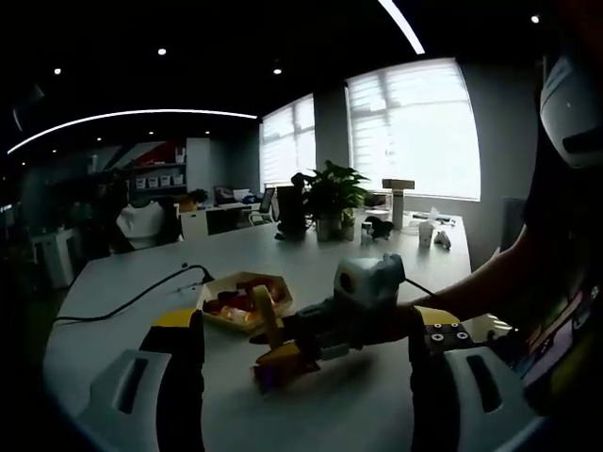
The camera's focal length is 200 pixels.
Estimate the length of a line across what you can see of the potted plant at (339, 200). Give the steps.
Physical span ≈ 28.4 cm
Edge pixels: (306, 200), (363, 200)
Span in pixels = 363 − 306 = 57 px
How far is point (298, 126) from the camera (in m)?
3.191
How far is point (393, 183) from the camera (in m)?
1.611
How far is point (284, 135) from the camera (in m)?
3.469
